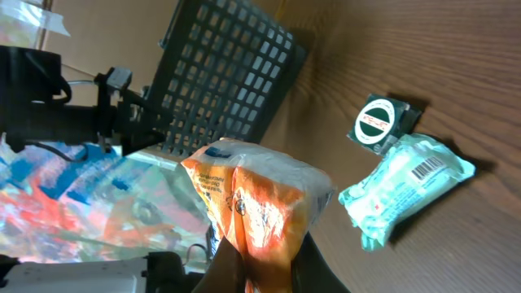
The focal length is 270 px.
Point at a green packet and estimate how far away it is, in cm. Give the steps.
Location: (420, 170)
Edges: (352, 222), (447, 148)
Apparent size = sqrt((447 - 352)^2 + (222 - 148)^2) = 120 px
Real size: about 11.5 cm
Depth = focal length * real size / apparent size = 270 * 11.5 / 120 = 25.9 cm
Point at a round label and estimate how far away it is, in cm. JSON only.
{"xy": [375, 119], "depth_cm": 30.7}
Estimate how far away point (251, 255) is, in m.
0.076
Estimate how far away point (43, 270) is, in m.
0.413
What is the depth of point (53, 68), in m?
0.359
